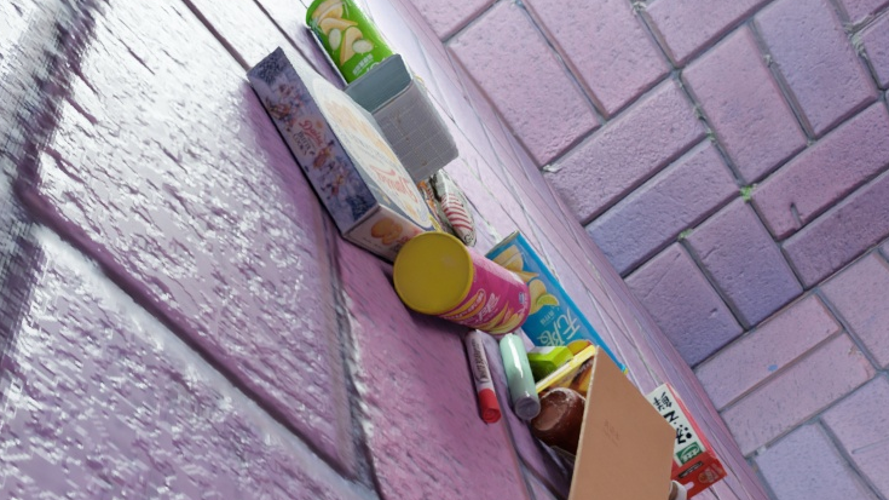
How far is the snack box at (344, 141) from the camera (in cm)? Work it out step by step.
Opposite edges: (275, 48), (400, 247)
Real span parallel to the image plane ≈ 21.1 cm
Span in the image = √((400 − 275)² + (247 − 48)²) = 235 px
Focal length ≈ 1110 px
Distance from the camera = focal length × real span / span in the image = 1110 × 21.1 / 235 = 99.7 cm
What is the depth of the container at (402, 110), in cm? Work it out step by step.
Opposite edges: (369, 69), (443, 167)
Real span parallel to the image plane ≈ 13.7 cm
Span in the image = √((443 − 369)² + (167 − 69)²) = 123 px
Distance from the camera = focal length × real span / span in the image = 1110 × 13.7 / 123 = 123.6 cm
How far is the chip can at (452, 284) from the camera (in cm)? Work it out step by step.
Opposite edges: (393, 263), (529, 304)
Real span parallel to the image plane ≈ 13.3 cm
Span in the image = √((529 − 393)² + (304 − 263)²) = 142 px
Distance from the camera = focal length × real span / span in the image = 1110 × 13.3 / 142 = 104.0 cm
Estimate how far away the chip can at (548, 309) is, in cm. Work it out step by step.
Opposite edges: (516, 231), (625, 371)
Real span parallel to the image plane ≈ 20.6 cm
Span in the image = √((625 − 516)² + (371 − 231)²) = 177 px
Distance from the camera = focal length × real span / span in the image = 1110 × 20.6 / 177 = 129.2 cm
